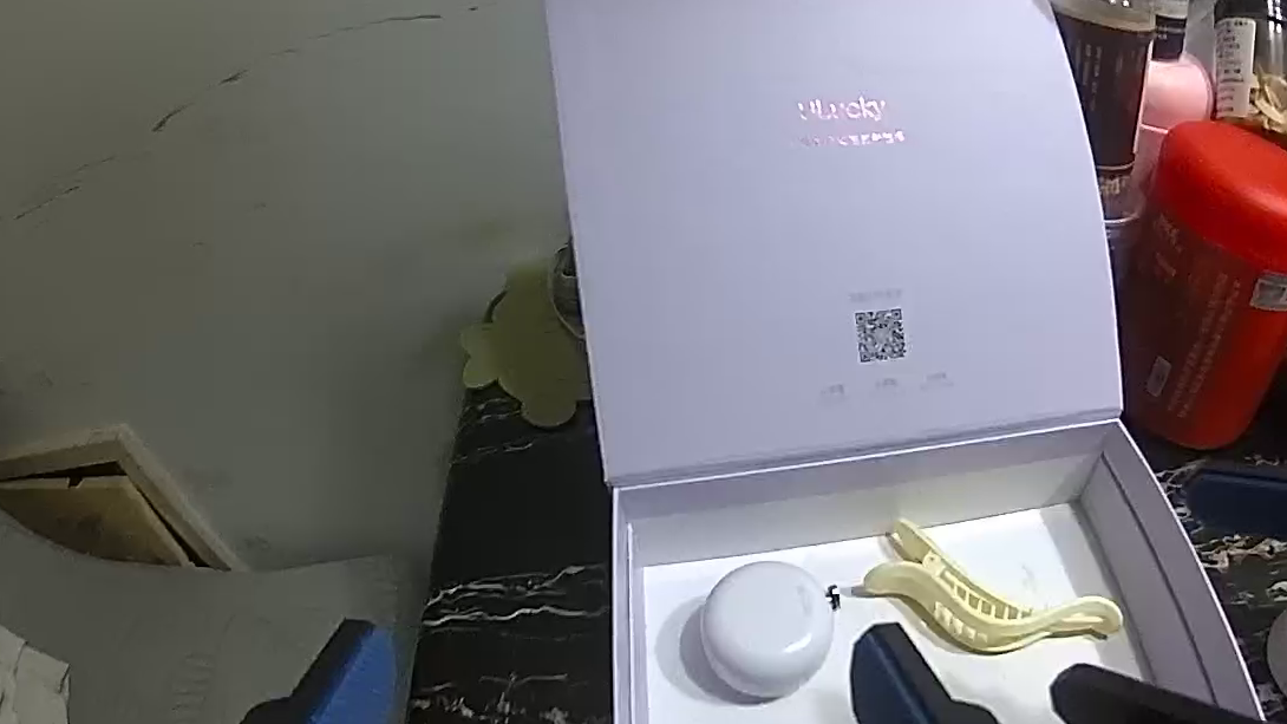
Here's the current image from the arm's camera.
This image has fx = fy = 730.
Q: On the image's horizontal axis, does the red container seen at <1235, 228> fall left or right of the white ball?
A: Right.
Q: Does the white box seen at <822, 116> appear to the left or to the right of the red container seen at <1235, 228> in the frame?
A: Left.
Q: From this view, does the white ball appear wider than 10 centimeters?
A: No.
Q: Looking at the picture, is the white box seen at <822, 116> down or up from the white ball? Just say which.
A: Up.
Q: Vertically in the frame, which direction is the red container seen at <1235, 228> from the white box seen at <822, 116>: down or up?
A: Down.
